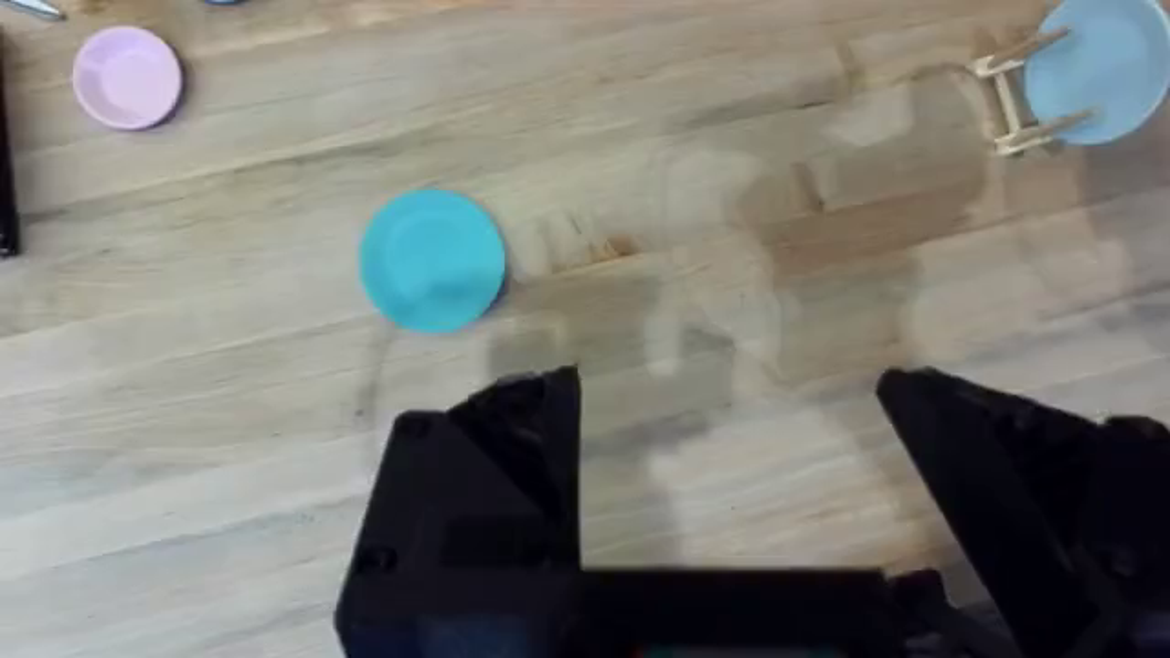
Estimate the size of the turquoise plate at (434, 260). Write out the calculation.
True span ~ 11.9 cm
Edge pixels: (359, 260), (507, 260)
Span in pixels = 507 - 359 = 148 px
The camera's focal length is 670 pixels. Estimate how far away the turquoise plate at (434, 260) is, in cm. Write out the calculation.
Distance from the camera = focal length * true span / span in pixels = 670 * 11.9 / 148 = 53.9 cm
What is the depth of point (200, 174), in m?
0.53
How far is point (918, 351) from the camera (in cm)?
57.0
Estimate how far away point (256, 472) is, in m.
0.53
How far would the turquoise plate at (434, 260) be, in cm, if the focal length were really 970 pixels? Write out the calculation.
Distance from the camera = focal length * true span / span in pixels = 970 * 11.9 / 148 = 78.0 cm
